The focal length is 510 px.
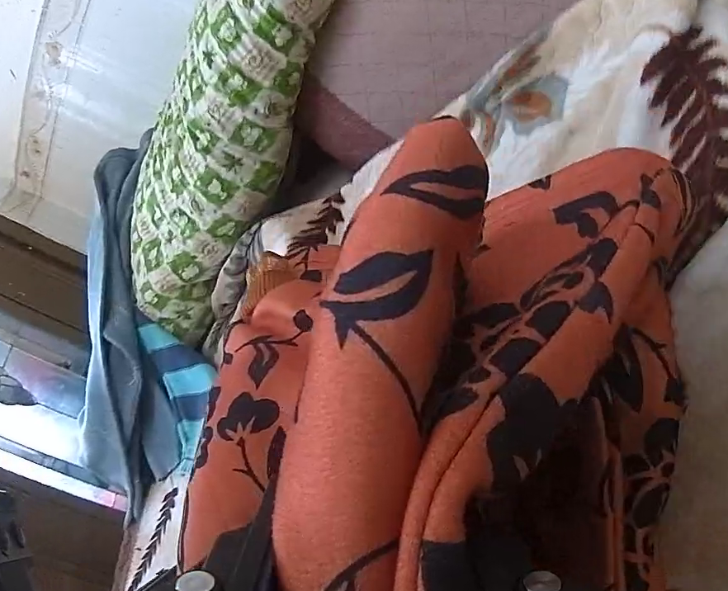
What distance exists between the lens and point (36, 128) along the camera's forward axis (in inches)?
38.21

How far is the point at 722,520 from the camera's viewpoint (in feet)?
0.426

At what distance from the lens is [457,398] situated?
0.299 feet

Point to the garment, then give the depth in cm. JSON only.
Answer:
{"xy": [436, 390], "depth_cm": 9.5}

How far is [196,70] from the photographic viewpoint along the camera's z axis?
1.563ft

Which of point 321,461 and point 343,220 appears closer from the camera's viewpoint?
point 321,461

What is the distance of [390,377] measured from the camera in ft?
0.296

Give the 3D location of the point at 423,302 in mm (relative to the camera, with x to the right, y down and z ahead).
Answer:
(11, 1, 98)

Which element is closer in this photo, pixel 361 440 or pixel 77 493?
pixel 361 440

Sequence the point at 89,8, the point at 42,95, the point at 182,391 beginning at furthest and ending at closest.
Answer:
the point at 42,95 → the point at 89,8 → the point at 182,391

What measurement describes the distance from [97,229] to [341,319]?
0.714m

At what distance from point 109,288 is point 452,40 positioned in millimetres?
541

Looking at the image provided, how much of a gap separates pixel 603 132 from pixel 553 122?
5.0cm

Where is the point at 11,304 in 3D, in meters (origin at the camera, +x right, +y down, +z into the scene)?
(-0.881, -0.001, 1.049)

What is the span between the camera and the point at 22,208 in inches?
44.51

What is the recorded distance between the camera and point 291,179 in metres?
0.617

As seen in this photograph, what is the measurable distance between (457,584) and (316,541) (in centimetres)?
2.5

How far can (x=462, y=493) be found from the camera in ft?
0.261
